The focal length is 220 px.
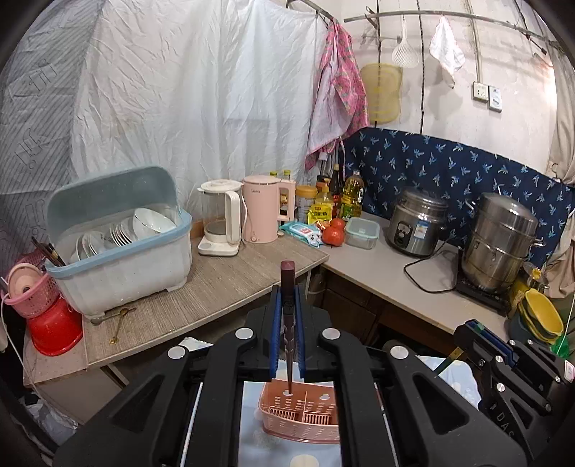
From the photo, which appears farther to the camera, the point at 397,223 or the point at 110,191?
the point at 397,223

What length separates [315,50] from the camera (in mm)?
857

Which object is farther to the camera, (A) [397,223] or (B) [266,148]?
(B) [266,148]

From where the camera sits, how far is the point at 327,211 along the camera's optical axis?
98.0 centimetres

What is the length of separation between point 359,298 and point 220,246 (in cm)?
58.8

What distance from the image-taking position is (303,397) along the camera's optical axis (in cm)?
28.0

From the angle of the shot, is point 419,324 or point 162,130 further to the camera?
point 419,324

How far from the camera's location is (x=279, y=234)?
871 mm

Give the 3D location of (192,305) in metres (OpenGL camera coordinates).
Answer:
(-0.241, -0.183, -0.499)

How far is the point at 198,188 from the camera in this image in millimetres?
693

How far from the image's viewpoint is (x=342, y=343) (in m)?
0.072

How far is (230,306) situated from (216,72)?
2.435 feet

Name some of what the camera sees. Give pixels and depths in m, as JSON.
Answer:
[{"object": "pink basket", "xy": [300, 417], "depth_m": 0.293}]

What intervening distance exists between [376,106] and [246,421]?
1.501m

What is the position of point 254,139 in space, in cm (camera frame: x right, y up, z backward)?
(-14.3, 40.0, -87.4)

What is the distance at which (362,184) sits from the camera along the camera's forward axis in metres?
1.006

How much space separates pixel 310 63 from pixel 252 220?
851 mm

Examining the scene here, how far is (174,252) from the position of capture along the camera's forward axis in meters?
0.476
